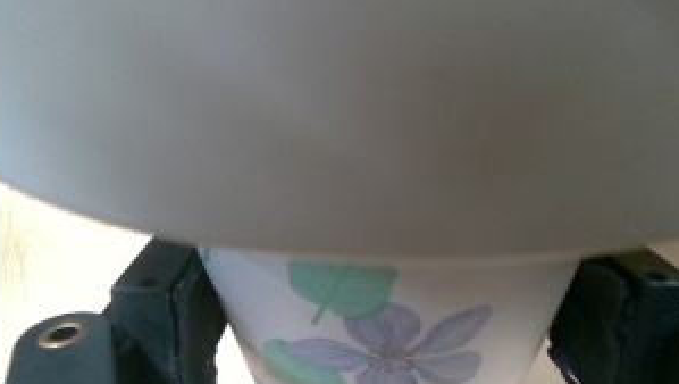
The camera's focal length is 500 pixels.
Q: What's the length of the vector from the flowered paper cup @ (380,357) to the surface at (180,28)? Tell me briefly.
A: From the flowered paper cup @ (380,357) to the surface at (180,28) it is 0.049 meters.
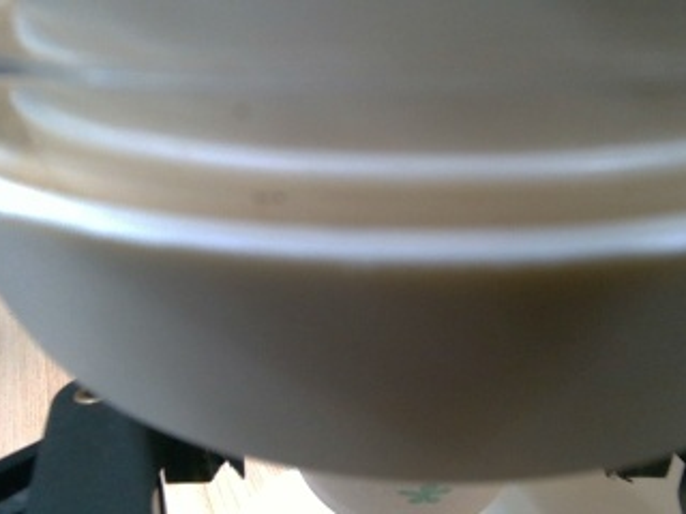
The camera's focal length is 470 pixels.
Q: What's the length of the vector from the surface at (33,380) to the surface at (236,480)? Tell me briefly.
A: From the surface at (33,380) to the surface at (236,480) it is 0.130 meters.
